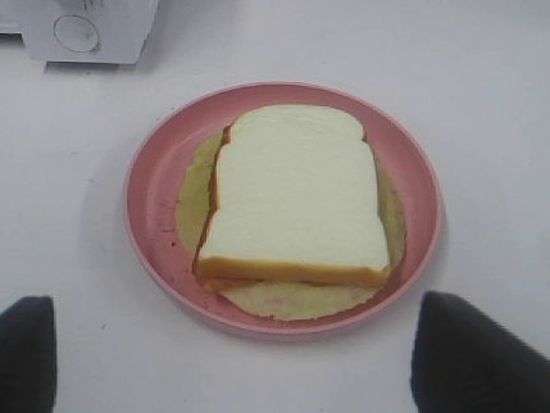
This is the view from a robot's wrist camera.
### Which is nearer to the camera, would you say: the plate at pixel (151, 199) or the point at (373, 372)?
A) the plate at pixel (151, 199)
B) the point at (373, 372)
B)

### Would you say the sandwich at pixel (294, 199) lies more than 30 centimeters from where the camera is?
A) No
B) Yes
B)

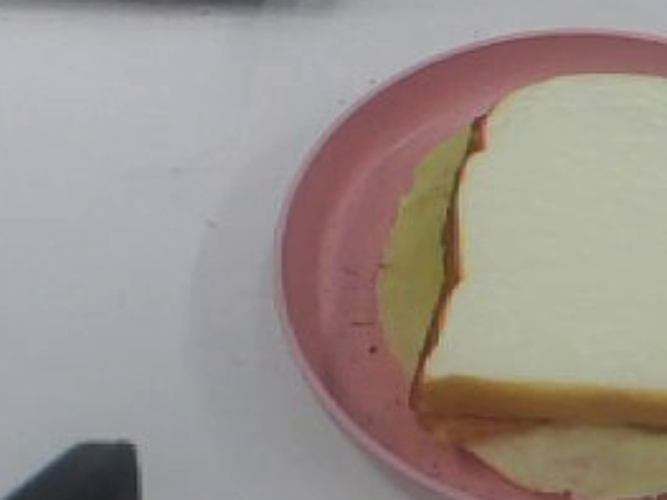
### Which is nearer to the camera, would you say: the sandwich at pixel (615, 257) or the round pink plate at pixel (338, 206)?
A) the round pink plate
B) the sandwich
B)

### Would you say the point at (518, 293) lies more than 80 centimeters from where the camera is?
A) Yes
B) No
B)

